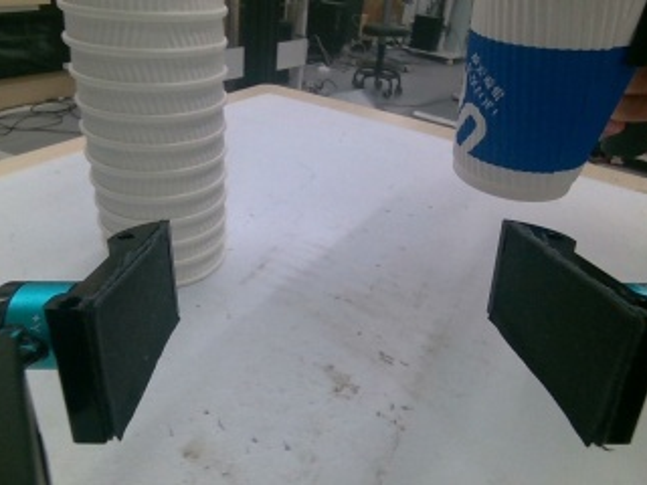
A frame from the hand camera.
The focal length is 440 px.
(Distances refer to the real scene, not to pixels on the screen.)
The estimated distance from the spot at column 425, row 33 to the spot at column 257, row 407 is 4763 mm.
From the lens, the spot at column 182, row 368 is about 212 mm away.
The z-distance from the camera to the spot at column 257, row 407 is 200 mm.
Measured from the camera, the spot at column 271, row 395 is 206 mm away.
The 3D distance between the spot at column 182, row 368 and the spot at column 332, row 380 comes to 74 mm.
Looking through the camera, the spot at column 332, row 83 is about 3120 mm away.
